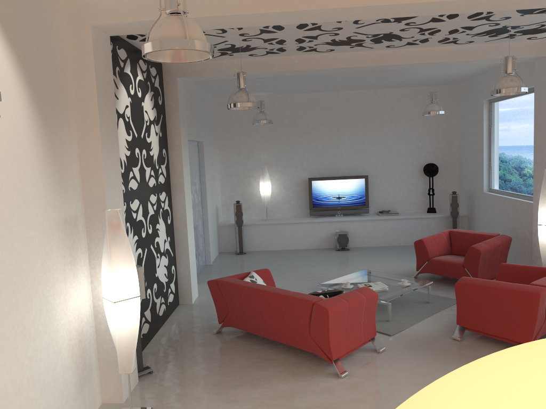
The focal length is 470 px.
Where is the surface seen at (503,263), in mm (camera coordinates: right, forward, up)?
(2841, 5826, -732)

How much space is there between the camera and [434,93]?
821 cm

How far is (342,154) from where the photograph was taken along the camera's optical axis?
35.8 feet

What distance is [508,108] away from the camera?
27.6ft

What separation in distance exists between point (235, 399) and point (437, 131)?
8.42 m

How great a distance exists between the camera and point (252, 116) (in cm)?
1094

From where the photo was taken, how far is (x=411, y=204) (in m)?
11.0

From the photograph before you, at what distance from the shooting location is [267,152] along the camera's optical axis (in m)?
11.0

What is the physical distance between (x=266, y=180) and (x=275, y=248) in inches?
61.2

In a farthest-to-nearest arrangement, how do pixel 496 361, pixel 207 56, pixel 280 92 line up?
pixel 280 92
pixel 207 56
pixel 496 361

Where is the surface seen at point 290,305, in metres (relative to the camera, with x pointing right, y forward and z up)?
(0.18, 4.74, -1.01)

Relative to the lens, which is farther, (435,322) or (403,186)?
(403,186)

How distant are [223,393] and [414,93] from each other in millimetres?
8474

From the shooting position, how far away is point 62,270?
3659mm

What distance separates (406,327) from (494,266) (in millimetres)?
2306

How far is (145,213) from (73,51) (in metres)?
2.24

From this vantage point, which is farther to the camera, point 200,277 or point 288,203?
point 288,203

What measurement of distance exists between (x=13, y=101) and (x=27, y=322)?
58.2 inches

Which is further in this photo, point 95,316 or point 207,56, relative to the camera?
point 95,316

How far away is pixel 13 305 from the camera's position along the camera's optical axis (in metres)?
3.03

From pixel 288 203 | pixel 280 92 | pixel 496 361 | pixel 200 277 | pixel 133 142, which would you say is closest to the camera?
pixel 496 361

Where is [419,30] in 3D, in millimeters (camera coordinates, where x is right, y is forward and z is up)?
(1694, 5474, 2015)

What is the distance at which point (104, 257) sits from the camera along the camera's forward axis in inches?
151
